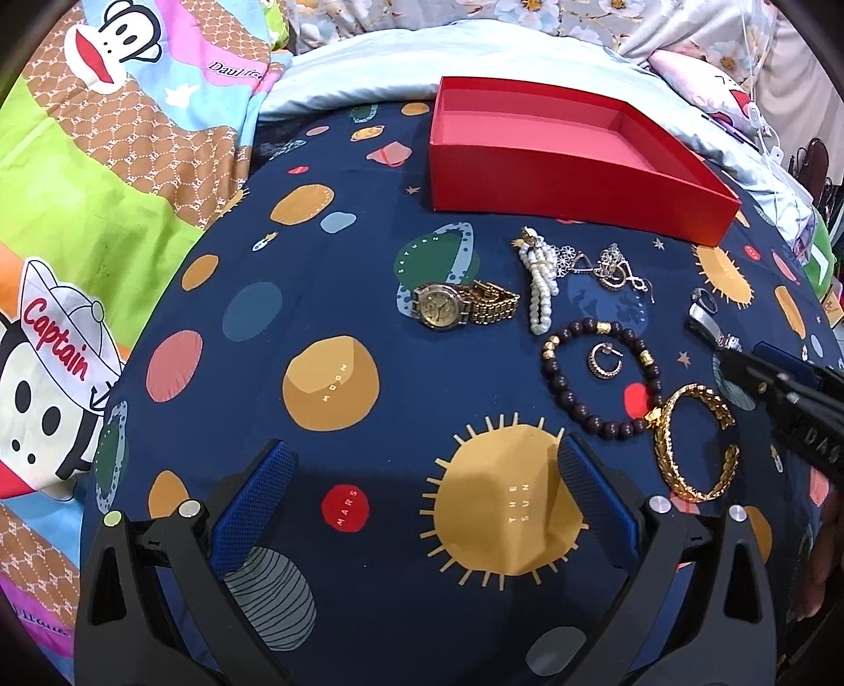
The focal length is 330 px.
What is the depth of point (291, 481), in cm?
11.8
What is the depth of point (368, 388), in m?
0.14
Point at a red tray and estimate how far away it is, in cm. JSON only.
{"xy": [587, 165], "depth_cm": 15.5}
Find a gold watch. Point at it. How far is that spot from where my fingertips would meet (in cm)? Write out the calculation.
Where the fingertips would meet: at (421, 427), depth: about 13.1 cm
Gold watch: at (441, 306), depth: about 14.9 cm
Forward = object depth - fingertip depth = 14.9 - 13.1 = 1.8 cm
Right of the fingertips: about 0.9 cm
Down from the fingertips: about -5.1 cm
Total distance = sqrt(forward^2 + right^2 + down^2) = sqrt(1.8^2 + 0.9^2 + (-5.1)^2) = 5.5 cm
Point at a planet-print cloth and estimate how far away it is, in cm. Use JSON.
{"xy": [426, 549], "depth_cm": 10.3}
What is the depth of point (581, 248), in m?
0.18
